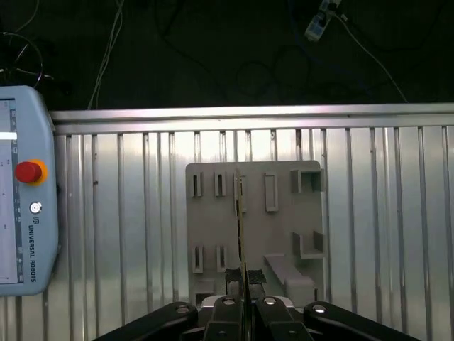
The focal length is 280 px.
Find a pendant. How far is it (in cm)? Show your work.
Location: (25, 199)
Opposite edges: (29, 87), (29, 295)
Size in the image = 295 - 87 = 208 px
Actual size ≈ 29.4 cm
Distance from the camera = focal length * actual size / size in the image = 280 * 29.4 / 208 = 39.6 cm
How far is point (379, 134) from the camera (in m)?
0.45
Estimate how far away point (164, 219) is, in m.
0.43
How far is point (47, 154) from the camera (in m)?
0.39
